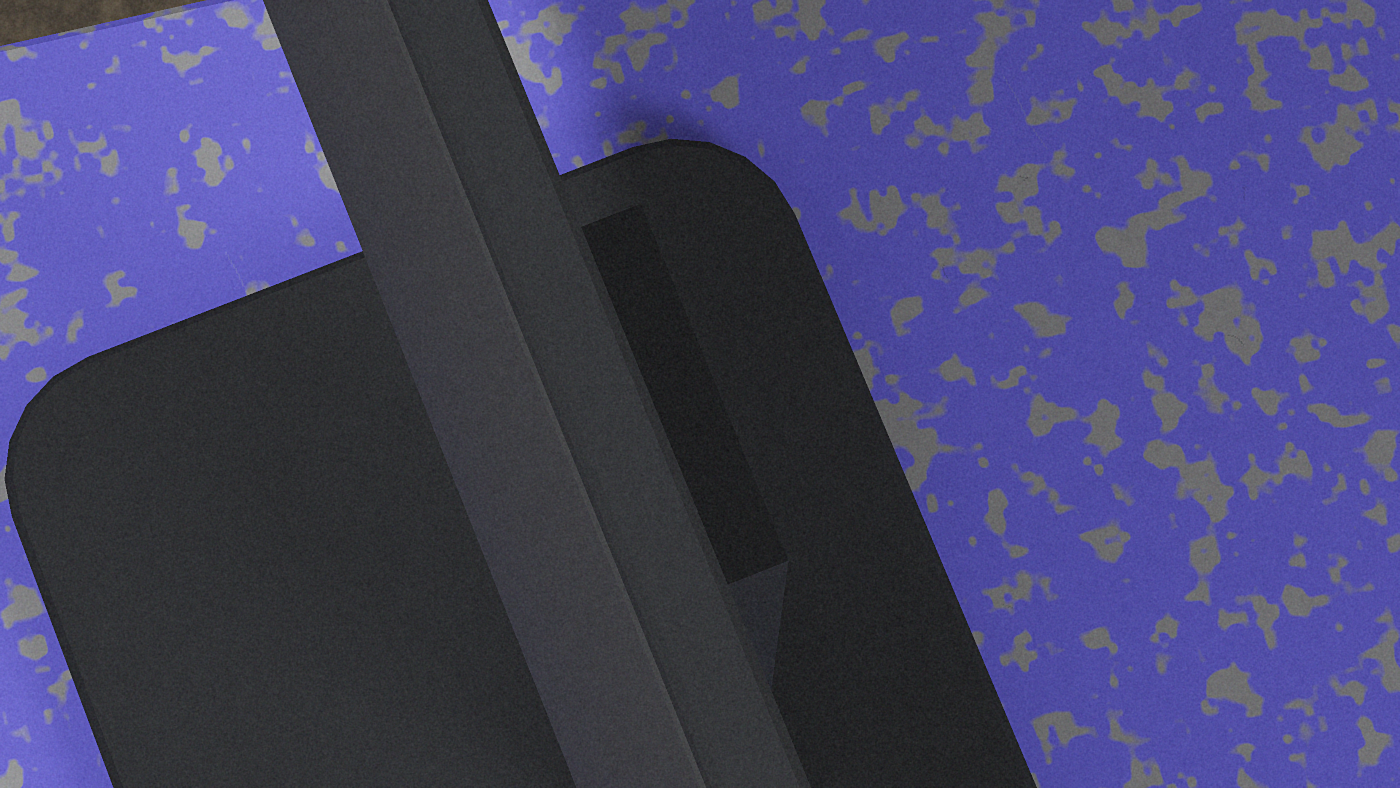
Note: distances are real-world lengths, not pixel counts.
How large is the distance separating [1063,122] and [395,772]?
193mm

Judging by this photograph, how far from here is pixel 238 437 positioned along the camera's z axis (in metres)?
0.888

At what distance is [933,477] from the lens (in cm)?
89.8

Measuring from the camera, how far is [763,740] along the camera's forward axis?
384 millimetres

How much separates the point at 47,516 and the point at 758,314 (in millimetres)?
149

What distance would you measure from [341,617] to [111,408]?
0.064m

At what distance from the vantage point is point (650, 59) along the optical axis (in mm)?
917

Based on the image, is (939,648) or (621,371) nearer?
(621,371)

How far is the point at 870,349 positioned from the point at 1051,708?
82 mm

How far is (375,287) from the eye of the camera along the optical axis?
896 millimetres

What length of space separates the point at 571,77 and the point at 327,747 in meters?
0.150

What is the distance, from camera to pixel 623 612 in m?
0.404

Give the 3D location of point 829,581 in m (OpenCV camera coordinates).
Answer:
(0.026, 0.038, 0.882)

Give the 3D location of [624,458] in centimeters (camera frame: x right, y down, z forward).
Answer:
(-0.7, 0.6, 38.9)

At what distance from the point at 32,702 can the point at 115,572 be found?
0.032 m

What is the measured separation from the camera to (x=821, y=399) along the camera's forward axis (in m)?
0.891

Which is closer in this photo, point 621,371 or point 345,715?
point 621,371

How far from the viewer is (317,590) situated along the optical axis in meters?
0.882

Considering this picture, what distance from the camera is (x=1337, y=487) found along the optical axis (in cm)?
89.8

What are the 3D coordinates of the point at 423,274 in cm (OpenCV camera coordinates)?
(-3.4, -1.5, 54.5)
